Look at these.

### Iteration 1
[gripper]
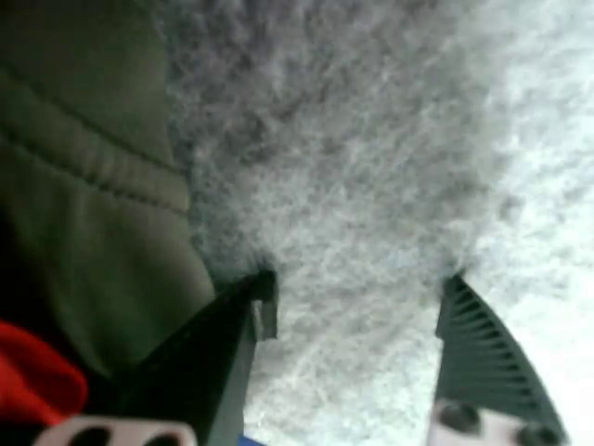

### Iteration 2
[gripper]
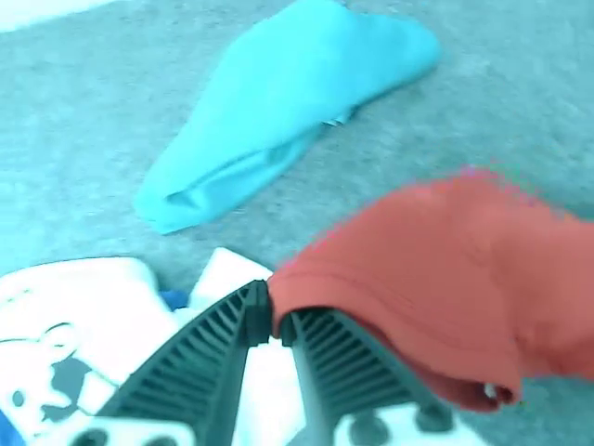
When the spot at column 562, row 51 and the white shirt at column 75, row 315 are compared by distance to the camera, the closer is the white shirt at column 75, row 315.
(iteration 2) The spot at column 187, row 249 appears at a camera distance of 32.8 centimeters.
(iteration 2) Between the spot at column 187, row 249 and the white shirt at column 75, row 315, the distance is 9.2 centimeters.
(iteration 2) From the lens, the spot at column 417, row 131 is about 32.2 centimeters away.
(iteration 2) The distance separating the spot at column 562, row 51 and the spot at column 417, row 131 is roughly 12.6 centimeters.
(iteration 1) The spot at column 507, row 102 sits 10.2 centimeters from the camera.
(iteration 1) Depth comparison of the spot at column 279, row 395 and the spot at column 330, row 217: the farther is the spot at column 279, row 395.
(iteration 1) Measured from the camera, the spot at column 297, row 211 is 12.0 centimeters away.
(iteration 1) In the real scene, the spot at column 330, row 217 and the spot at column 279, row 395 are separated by 8.0 centimeters, point to point.
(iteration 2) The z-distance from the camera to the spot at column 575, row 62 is 31.5 centimeters.
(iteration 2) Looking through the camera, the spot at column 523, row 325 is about 18.7 centimeters away.
